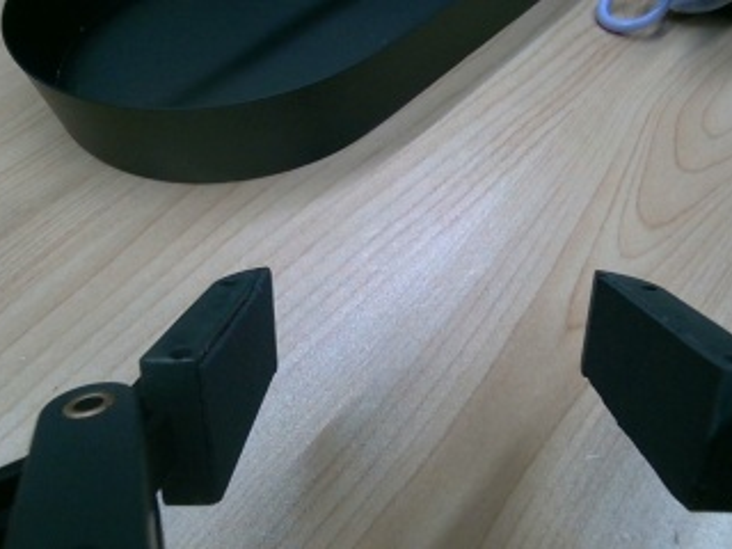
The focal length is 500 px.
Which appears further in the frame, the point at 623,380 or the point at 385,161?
the point at 385,161

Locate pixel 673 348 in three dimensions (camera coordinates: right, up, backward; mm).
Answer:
(45, -11, -70)

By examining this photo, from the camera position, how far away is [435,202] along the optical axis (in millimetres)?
159

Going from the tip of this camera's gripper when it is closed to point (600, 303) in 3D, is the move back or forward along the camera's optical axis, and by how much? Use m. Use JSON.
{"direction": "back", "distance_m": 0.025}

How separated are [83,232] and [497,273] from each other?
130mm

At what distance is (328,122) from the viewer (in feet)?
0.532

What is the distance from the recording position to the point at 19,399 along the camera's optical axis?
132 mm

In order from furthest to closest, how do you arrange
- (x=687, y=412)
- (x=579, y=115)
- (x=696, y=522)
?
1. (x=579, y=115)
2. (x=696, y=522)
3. (x=687, y=412)

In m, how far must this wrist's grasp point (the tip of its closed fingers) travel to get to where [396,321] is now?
0.025

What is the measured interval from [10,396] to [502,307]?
0.438ft

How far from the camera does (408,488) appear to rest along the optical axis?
114 millimetres

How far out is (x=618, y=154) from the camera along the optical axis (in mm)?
166

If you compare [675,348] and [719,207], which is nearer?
[675,348]

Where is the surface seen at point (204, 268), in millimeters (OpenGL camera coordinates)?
(-48, 2, -151)

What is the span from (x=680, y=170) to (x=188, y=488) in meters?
0.170

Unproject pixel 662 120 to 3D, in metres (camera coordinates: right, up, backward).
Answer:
(0.106, 0.055, -0.173)

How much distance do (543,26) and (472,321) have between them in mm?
146

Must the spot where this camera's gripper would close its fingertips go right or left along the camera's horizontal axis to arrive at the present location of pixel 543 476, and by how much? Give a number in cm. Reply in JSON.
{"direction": "right", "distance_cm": 2.8}

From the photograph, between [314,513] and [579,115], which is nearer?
[314,513]

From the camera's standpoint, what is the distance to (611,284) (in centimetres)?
8.5

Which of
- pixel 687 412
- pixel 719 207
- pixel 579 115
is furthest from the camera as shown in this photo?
pixel 579 115

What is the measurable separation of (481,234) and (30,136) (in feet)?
0.554

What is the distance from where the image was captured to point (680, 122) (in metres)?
0.172

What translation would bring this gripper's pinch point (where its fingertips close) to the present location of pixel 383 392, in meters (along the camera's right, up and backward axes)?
(-0.009, -0.022, -0.014)

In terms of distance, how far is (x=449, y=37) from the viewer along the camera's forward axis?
180mm

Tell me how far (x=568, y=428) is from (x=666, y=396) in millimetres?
51

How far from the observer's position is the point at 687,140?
167 millimetres
